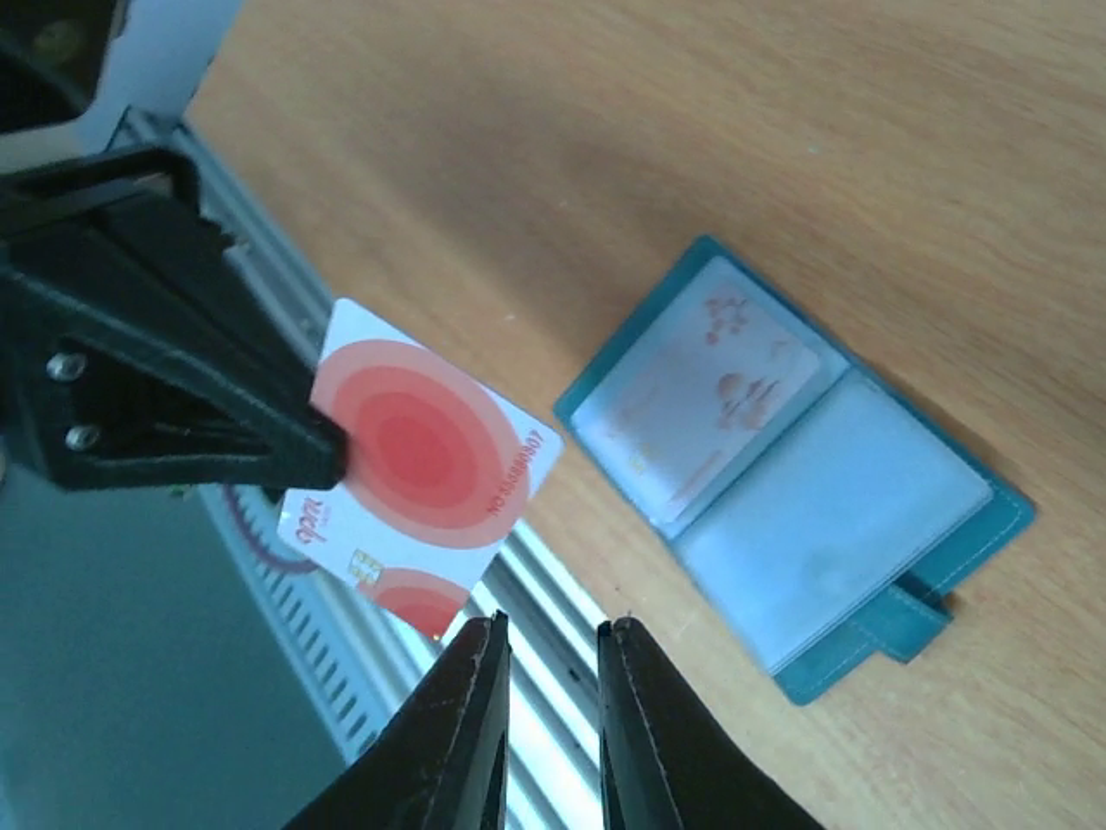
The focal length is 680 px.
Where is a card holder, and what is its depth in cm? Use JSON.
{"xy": [839, 514], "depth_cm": 22.7}
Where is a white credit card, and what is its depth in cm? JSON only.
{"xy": [451, 462], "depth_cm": 14.4}
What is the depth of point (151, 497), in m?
0.485
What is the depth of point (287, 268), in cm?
43.8
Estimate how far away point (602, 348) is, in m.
0.300
